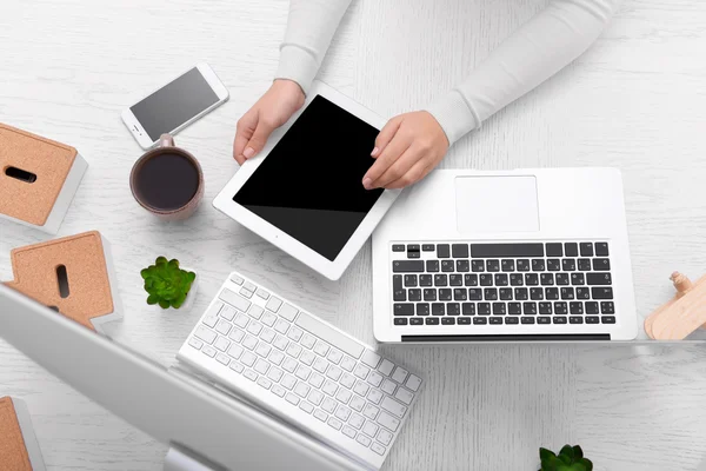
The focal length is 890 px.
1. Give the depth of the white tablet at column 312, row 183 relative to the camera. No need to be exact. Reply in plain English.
Maybe 111 centimeters.
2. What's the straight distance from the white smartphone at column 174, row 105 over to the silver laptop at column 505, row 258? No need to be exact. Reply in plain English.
My estimate is 47 centimeters.
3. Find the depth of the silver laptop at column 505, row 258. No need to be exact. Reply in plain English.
Somewhere near 110 centimeters.
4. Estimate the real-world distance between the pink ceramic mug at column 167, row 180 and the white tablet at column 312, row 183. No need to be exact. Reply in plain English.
It's about 18 centimeters.
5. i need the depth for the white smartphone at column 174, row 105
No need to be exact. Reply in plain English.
It's 117 centimeters away.
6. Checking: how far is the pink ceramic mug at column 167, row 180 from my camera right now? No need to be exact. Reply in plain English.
Around 110 centimeters.
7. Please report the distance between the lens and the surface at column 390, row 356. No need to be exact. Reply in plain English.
About 112 centimeters from the camera.
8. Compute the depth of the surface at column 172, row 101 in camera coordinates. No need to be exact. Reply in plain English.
Estimated at 117 centimeters.
